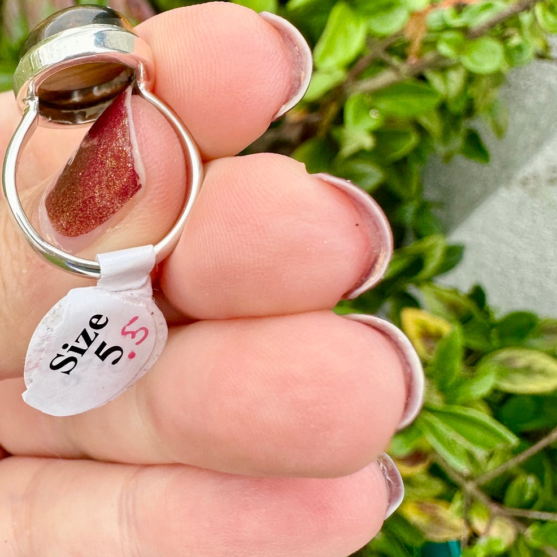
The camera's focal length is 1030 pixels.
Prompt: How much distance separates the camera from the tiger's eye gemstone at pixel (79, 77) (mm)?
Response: Close to 99 mm.

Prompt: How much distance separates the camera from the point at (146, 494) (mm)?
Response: Close to 112 mm.

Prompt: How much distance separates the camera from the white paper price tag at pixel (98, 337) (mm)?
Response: Close to 94 mm.

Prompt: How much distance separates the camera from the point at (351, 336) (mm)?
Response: Close to 96 mm.

